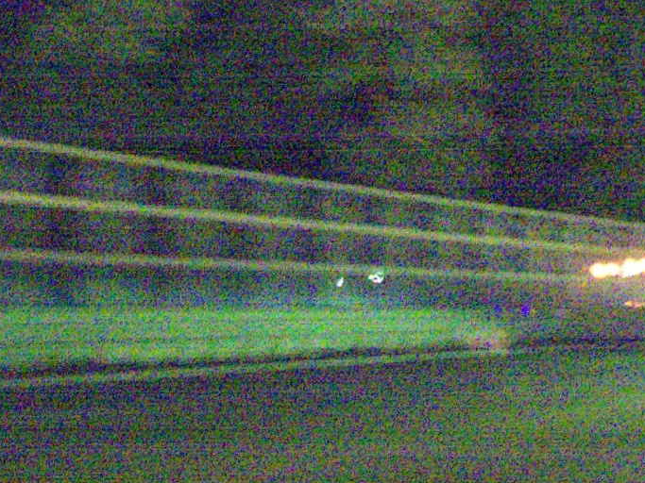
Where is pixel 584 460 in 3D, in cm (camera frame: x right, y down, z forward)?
(226, 191, 910)

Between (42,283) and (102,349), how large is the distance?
959 centimetres

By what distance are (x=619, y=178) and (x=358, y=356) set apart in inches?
1171

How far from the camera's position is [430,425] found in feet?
36.4

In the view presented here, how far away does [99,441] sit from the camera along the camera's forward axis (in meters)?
8.95

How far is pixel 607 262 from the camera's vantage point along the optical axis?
3887 cm

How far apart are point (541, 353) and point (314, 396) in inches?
517

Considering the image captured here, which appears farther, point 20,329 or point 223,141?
point 223,141

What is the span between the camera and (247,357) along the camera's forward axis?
2016cm

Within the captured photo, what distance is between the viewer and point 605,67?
161ft

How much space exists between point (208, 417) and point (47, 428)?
2042 mm

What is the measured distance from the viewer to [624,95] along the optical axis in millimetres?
56899

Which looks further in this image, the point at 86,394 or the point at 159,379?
the point at 159,379

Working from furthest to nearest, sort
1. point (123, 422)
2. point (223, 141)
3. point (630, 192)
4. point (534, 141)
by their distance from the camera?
1. point (534, 141)
2. point (630, 192)
3. point (223, 141)
4. point (123, 422)

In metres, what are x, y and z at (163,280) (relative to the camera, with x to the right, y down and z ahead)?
(-4.05, 0.96, 23.86)

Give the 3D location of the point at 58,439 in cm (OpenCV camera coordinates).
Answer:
(-258, 188, 890)

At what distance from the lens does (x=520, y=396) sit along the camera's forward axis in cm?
1478

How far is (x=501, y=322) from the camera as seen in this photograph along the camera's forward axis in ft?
89.9

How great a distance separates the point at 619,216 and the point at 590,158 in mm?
8443

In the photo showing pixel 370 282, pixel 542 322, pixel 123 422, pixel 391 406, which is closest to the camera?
pixel 123 422

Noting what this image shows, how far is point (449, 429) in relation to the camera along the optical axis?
10.9 metres

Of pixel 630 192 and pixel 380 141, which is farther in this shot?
pixel 630 192

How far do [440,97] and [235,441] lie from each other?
33662 millimetres
